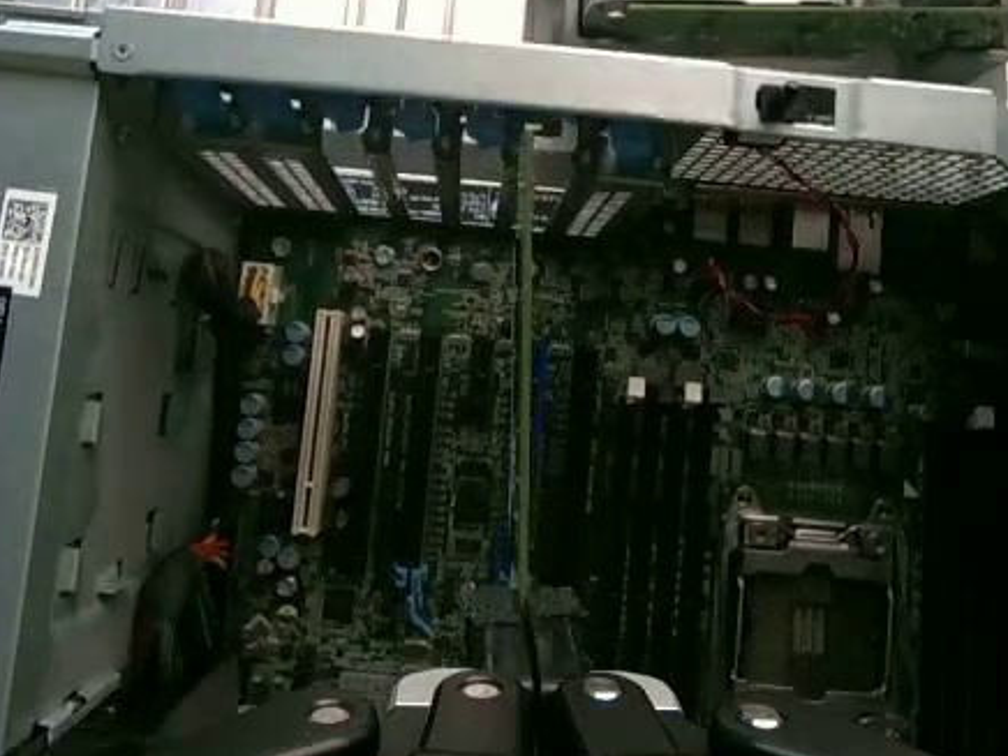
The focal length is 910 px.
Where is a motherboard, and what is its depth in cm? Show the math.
Pixel: (734, 394)
Edge pixels: (218, 440), (920, 473)
Span in pixels = √((920 − 218)² + (473 − 440)²) = 703 px
Real span ≈ 27.8 cm
Distance = focal length × real span ÷ span in pixels = 910 × 27.8 ÷ 703 = 36.0 cm
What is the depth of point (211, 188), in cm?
32.2
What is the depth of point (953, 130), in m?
0.224
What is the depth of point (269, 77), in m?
0.222
